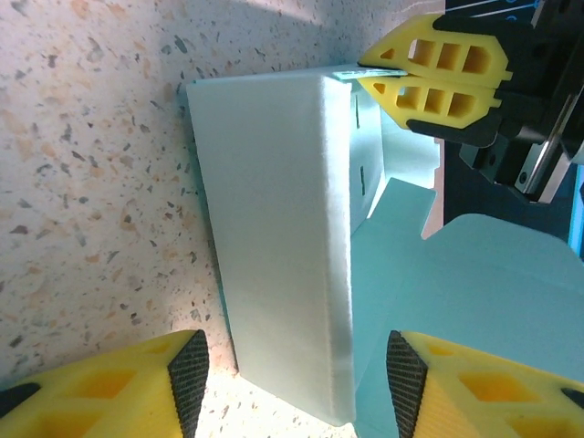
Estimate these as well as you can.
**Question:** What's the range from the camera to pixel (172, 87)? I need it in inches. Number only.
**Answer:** 3.8

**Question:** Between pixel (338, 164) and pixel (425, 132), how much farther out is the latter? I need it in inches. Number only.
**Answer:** 3.6

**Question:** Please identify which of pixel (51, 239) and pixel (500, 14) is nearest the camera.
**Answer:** pixel (51, 239)

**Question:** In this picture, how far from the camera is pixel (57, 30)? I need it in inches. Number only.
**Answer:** 2.8

